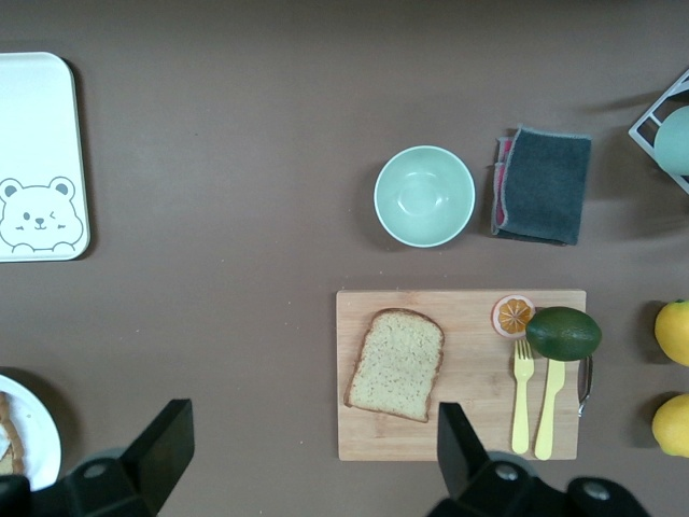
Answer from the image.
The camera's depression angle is 84 degrees.
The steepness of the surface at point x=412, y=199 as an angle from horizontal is 7 degrees.
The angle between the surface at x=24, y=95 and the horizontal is 1 degree.
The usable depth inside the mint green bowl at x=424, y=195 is 42mm.
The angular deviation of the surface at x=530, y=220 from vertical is 77 degrees.
